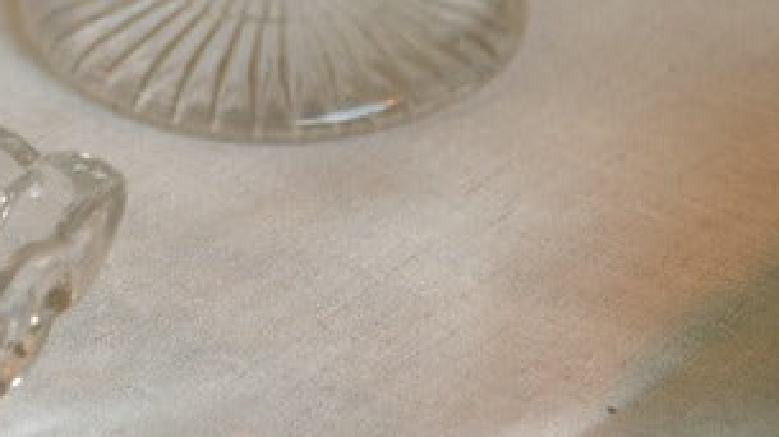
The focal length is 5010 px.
Along the viewing direction, how far away is the pressed glass pedestal base? Round it.
Answer:
102 centimetres
